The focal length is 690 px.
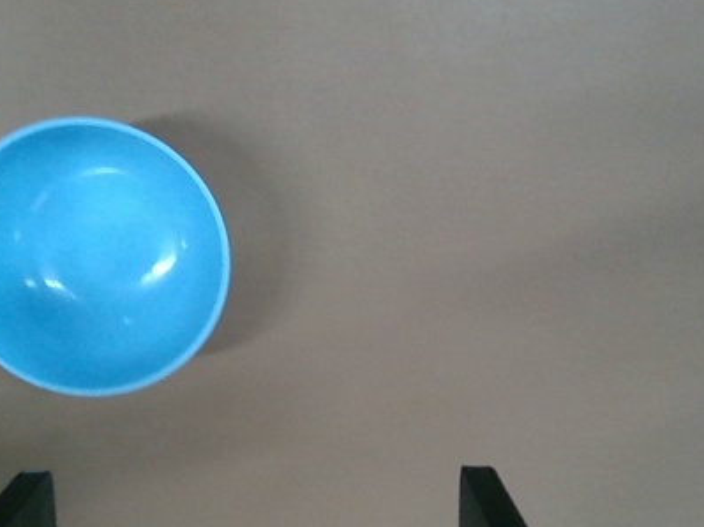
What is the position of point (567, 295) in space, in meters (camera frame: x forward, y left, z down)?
(0.409, -0.124, 0.018)

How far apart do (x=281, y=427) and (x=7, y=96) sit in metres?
0.240

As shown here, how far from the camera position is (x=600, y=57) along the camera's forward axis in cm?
37.9

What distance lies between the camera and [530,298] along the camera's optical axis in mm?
406

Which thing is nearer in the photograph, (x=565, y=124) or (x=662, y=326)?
(x=565, y=124)

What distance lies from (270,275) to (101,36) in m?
0.158

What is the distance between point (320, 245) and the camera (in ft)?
1.261

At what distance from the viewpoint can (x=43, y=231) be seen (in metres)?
0.349

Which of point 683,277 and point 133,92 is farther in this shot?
point 683,277

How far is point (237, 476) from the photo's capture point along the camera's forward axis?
40.9cm

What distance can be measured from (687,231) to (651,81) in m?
0.090

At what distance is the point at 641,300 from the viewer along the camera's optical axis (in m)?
0.415

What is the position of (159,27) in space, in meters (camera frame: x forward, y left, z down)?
(0.347, 0.101, -0.124)

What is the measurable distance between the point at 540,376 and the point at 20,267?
301 millimetres

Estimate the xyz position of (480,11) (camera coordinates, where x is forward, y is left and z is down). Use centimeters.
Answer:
(36.5, -6.9, -13.6)

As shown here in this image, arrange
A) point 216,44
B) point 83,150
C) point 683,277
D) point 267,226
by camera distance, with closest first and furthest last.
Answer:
point 83,150
point 216,44
point 267,226
point 683,277

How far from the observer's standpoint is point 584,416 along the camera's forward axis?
1.403 ft

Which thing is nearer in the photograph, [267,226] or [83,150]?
[83,150]

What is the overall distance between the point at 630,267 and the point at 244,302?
0.738 feet

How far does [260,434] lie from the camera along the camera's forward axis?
40.5 cm

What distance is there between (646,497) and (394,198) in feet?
0.820

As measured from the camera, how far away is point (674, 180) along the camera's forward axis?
40.1 centimetres

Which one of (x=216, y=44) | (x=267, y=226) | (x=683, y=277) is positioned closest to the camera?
(x=216, y=44)
